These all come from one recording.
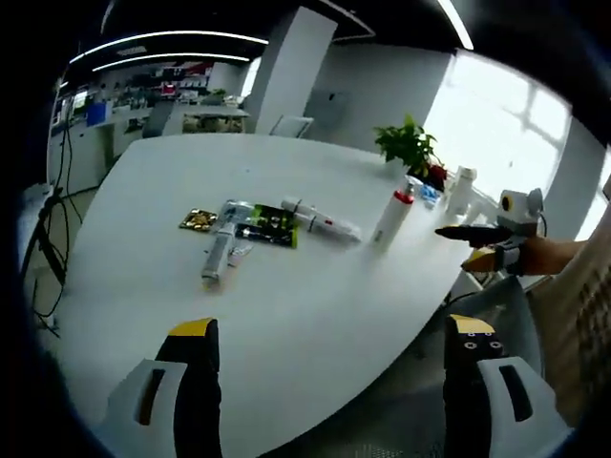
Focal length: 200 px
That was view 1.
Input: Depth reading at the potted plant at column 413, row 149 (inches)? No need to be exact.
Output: 37 inches.
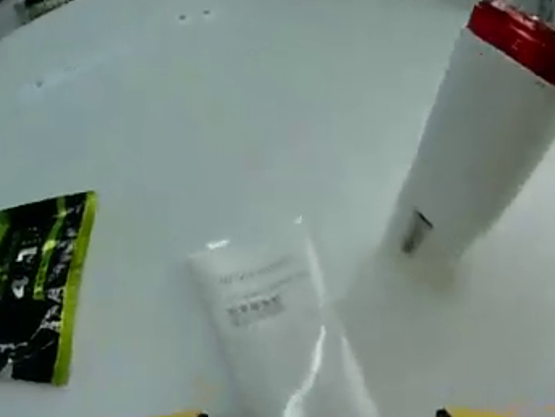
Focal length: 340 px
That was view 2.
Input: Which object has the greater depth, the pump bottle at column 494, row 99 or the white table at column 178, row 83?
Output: The white table.
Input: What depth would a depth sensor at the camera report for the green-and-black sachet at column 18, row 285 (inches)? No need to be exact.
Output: 6 inches.
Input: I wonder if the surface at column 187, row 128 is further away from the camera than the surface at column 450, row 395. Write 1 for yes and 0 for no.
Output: 1
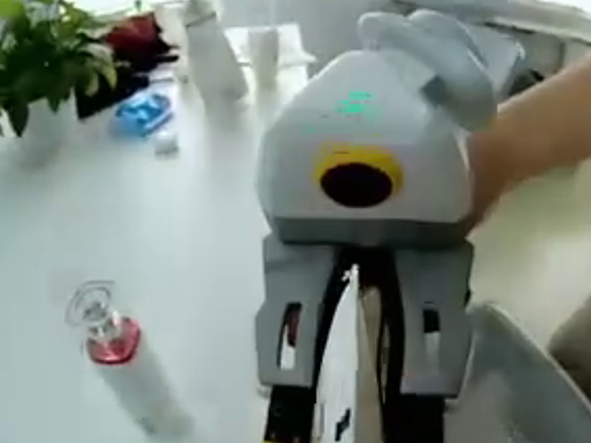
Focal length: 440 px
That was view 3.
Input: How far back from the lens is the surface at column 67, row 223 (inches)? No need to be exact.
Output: 25 inches.
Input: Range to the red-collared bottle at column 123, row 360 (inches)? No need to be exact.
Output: 11 inches.
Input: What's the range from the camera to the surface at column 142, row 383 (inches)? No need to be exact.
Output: 12 inches.
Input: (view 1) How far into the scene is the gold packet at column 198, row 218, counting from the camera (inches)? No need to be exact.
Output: 13 inches.
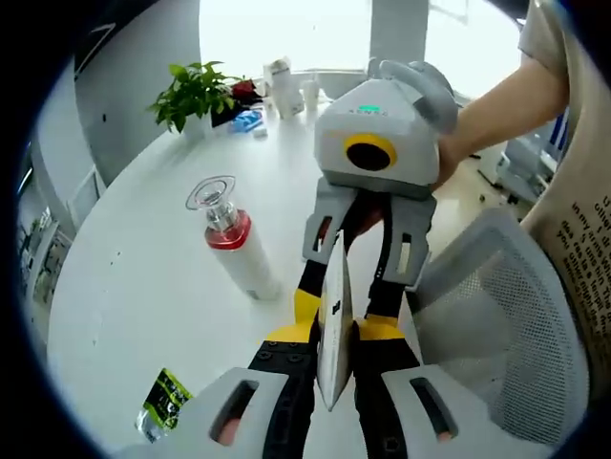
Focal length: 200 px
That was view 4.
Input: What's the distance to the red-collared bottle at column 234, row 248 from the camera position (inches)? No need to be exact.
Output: 6 inches.
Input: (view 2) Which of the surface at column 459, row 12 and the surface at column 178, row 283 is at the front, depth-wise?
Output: The surface at column 178, row 283.
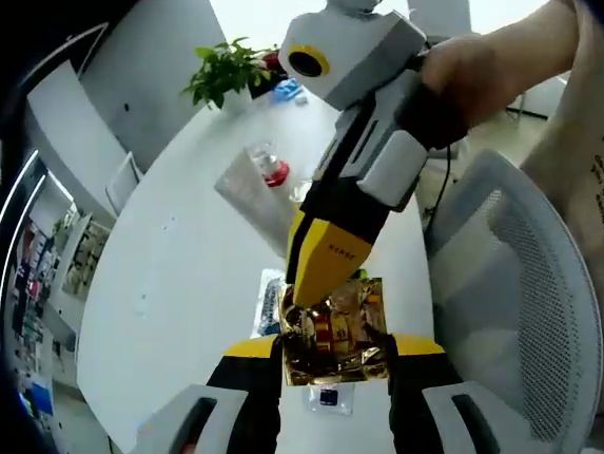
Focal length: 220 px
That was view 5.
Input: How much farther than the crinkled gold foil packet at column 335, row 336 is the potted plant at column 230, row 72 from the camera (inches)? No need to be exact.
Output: 23 inches.
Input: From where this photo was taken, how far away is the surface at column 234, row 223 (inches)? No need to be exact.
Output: 17 inches.
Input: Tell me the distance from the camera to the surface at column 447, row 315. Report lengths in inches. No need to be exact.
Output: 9 inches.
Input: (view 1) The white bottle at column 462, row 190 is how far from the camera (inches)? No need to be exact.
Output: 32 inches.
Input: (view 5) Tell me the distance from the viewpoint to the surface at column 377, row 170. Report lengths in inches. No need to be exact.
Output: 3 inches.
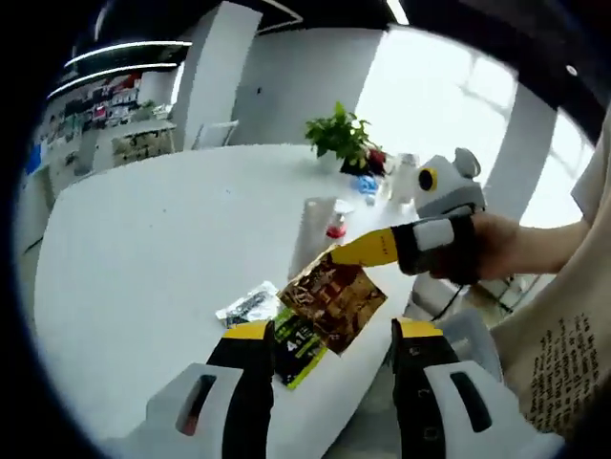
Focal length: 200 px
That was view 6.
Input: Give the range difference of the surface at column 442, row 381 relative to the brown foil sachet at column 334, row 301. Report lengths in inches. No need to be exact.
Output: -4 inches.
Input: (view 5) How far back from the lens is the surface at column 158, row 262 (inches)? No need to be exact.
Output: 18 inches.
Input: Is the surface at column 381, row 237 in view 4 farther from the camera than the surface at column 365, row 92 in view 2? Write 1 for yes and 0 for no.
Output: 1
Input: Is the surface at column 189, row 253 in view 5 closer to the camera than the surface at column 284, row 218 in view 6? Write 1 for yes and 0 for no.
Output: 1
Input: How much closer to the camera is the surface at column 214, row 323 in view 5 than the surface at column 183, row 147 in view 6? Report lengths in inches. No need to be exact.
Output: 62 inches.
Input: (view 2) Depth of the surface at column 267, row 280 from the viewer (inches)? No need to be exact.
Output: 6 inches.
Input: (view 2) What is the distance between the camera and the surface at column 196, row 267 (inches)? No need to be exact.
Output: 7 inches.
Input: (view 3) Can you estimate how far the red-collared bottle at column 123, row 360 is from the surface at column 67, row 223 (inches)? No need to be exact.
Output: 18 inches.
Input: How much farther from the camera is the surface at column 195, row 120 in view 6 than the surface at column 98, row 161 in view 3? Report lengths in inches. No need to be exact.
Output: 41 inches.
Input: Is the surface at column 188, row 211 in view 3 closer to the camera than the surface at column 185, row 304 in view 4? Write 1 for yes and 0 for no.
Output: 0
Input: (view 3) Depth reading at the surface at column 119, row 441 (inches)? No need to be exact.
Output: 14 inches.
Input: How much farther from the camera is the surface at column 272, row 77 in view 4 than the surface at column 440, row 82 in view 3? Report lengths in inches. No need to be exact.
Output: 16 inches.
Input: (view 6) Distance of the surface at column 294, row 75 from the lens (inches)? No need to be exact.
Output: 86 inches.
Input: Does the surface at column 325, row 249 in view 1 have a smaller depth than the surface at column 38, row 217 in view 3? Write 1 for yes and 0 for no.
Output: 1
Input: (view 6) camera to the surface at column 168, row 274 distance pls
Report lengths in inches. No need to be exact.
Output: 11 inches.
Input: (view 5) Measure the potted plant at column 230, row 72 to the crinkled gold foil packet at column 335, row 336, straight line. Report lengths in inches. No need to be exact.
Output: 38 inches.
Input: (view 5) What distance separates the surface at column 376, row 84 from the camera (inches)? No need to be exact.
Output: 4 inches.
